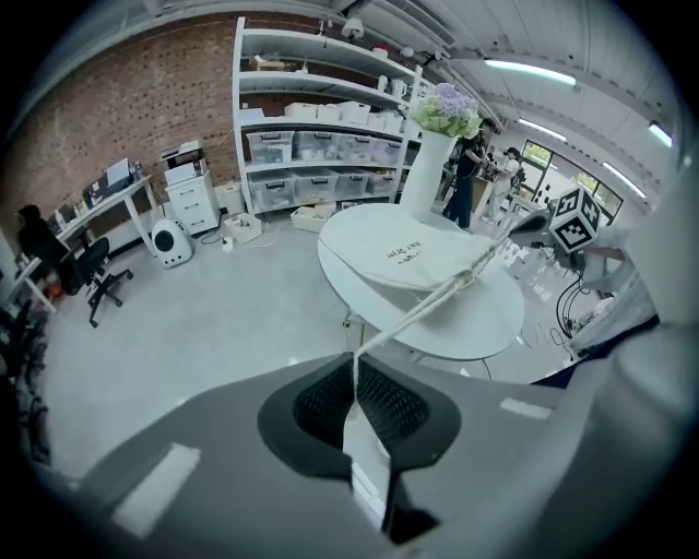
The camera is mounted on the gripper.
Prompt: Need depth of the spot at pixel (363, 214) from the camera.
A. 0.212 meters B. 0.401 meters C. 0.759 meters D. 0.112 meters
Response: B

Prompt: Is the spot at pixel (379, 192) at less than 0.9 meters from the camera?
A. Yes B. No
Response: B

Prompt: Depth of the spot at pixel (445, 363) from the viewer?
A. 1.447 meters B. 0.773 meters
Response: B

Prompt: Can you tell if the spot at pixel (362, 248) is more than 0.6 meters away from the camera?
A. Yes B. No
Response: B

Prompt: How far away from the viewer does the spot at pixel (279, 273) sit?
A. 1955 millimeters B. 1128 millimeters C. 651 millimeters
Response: B

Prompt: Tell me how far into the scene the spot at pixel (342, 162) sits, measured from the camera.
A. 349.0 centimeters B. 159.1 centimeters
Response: B

